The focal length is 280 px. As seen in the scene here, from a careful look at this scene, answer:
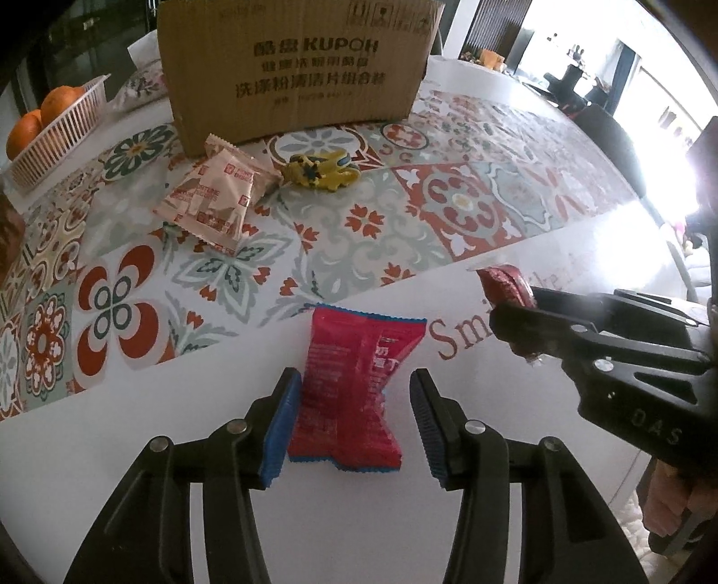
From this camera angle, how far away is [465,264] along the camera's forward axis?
0.594 ft

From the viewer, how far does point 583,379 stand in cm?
6.4

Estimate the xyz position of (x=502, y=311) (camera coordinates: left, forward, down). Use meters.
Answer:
(-0.069, 0.117, 0.003)

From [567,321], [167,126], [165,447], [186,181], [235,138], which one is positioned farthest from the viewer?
[167,126]

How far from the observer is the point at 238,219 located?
0.15 meters

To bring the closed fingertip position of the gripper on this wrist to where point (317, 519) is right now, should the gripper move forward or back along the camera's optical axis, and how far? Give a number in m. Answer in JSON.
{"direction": "back", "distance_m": 0.024}

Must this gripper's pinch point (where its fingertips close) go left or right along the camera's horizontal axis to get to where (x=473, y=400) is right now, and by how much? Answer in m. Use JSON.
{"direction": "right", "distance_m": 0.068}

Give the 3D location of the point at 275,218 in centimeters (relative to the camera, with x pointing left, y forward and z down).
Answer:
(5.4, 17.3, -5.8)

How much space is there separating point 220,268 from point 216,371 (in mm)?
63

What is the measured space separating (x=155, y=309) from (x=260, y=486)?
0.426ft

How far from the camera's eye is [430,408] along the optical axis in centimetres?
8.8

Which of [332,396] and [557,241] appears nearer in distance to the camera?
[332,396]

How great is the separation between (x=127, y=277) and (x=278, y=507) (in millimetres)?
170

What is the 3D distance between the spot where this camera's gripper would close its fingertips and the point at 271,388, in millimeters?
43

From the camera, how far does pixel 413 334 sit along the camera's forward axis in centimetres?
12.7

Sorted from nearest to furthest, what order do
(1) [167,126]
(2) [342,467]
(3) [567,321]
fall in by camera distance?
(3) [567,321] → (2) [342,467] → (1) [167,126]

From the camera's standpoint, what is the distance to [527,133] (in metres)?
0.33

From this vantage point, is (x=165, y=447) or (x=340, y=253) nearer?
(x=165, y=447)

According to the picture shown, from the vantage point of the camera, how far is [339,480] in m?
0.12

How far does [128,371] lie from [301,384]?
109 millimetres

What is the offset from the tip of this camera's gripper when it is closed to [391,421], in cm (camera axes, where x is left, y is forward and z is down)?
(-1.9, 0.2, 2.5)

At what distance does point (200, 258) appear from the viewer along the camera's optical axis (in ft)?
0.50

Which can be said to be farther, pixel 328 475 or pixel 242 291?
pixel 242 291

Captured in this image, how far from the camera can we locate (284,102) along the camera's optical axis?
0.18m

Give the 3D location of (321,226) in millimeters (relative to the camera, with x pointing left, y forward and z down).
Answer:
(23, 175, -52)

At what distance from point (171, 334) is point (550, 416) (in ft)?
0.81

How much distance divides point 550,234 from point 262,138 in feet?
0.95
